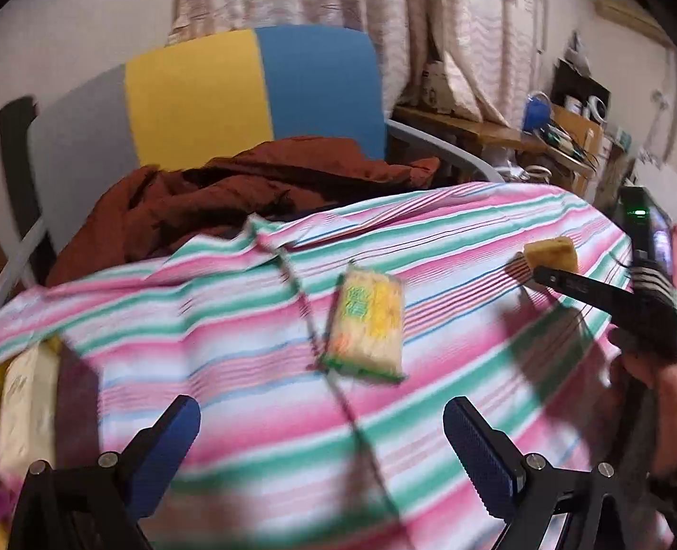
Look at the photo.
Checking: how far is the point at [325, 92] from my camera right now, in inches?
about 29.7 in

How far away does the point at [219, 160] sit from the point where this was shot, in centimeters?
about 42.6 cm

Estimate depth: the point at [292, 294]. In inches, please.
about 9.6 in

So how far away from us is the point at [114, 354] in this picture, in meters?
about 0.190 m

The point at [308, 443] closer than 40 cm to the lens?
yes

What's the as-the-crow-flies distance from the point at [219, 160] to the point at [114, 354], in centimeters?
about 34.7 cm

